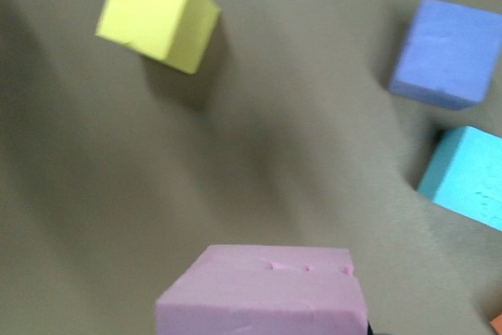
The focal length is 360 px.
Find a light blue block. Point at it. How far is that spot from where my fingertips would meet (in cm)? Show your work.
Where the fingertips would meet: pixel (275, 311), depth ≈ 16.4 cm
Light blue block: pixel (481, 176), depth ≈ 24.9 cm
Ahead = object depth - fingertip depth = 24.9 - 16.4 = 8.5 cm
Right of the fingertips ≈ 13.8 cm
Down from the fingertips ≈ -6.2 cm
Straight-line distance = √(ahead² + right² + down²) = √(8.5² + 13.8² + (-6.2)²) = 17.4 cm
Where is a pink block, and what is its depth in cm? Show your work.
Position in the image: (263, 323)
Edge pixels: (157, 323), (366, 323)
Size in the image = 366 - 157 = 209 px
Physical size ≈ 6.1 cm
Depth = focal length × physical size / size in the image = 360 × 6.1 / 209 = 10.5 cm
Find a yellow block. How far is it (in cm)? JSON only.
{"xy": [158, 14], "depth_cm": 26.6}
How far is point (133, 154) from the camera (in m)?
0.336
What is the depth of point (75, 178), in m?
0.345
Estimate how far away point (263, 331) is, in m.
0.102
